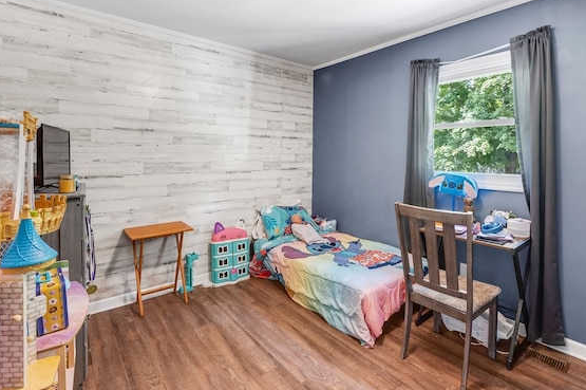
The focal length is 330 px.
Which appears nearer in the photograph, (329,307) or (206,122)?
(329,307)

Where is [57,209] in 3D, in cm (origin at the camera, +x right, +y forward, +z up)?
(-89, 131, -5)

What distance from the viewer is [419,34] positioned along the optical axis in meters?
3.00

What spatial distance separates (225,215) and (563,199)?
303 cm

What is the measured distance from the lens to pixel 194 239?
138 inches

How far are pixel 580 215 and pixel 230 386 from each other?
8.31 ft

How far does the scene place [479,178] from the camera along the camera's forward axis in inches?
107

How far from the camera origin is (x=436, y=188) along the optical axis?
2.92m

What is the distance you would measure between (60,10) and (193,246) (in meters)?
2.31

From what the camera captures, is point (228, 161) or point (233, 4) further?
point (228, 161)

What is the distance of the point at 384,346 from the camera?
2397 millimetres

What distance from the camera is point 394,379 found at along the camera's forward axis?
204 cm

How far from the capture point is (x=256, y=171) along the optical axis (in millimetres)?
3875

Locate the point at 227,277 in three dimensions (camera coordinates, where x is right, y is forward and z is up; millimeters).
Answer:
(-678, 3529, -859)

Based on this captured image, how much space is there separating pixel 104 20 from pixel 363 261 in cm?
303

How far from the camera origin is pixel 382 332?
258cm

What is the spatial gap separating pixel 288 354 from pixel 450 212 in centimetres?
145

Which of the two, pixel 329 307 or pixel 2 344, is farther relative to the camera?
pixel 329 307

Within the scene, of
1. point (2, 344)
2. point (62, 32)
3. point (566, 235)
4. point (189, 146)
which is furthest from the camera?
point (189, 146)

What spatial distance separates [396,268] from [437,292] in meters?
0.66

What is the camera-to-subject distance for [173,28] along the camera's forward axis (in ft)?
10.1

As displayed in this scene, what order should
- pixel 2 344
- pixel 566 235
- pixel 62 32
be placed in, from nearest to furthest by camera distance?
pixel 2 344 → pixel 566 235 → pixel 62 32

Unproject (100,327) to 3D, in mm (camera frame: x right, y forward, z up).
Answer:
(-1509, 2725, -1037)
